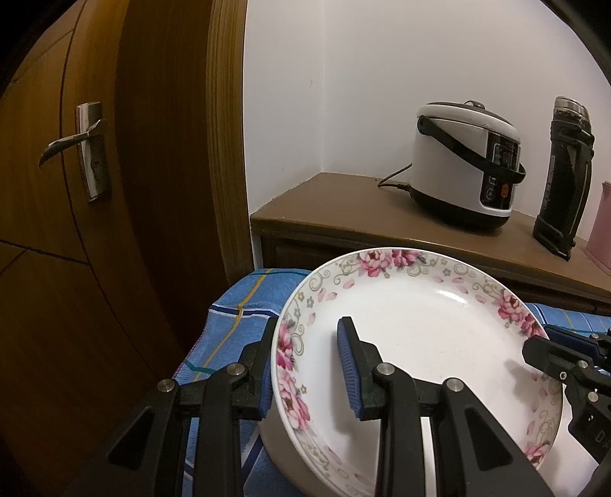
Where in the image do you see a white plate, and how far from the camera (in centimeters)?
[420,344], 12.8 centimeters

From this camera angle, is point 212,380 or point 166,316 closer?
point 212,380

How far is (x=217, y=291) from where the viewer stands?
315mm

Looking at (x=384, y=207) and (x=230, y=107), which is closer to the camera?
(x=230, y=107)

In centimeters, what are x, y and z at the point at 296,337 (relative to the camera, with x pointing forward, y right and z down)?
(11.1, -0.6, 3.6)

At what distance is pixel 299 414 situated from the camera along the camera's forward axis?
3.08 inches

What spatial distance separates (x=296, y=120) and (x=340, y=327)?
438mm

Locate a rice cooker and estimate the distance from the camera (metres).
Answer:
(466, 164), 0.261 metres

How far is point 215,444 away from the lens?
0.143ft

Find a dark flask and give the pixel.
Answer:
(565,176)

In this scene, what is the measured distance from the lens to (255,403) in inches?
2.59

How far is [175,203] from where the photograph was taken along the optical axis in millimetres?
261

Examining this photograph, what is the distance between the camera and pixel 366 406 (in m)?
0.063

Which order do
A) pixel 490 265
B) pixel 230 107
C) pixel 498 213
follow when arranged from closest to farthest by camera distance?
pixel 230 107 → pixel 490 265 → pixel 498 213

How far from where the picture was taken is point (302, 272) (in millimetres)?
287

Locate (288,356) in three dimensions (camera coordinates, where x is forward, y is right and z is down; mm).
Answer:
(98, -9, 41)

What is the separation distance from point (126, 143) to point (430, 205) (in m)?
0.496

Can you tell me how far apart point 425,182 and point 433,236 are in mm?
108

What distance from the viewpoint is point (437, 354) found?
0.400 feet

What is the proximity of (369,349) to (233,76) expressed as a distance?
0.962 ft
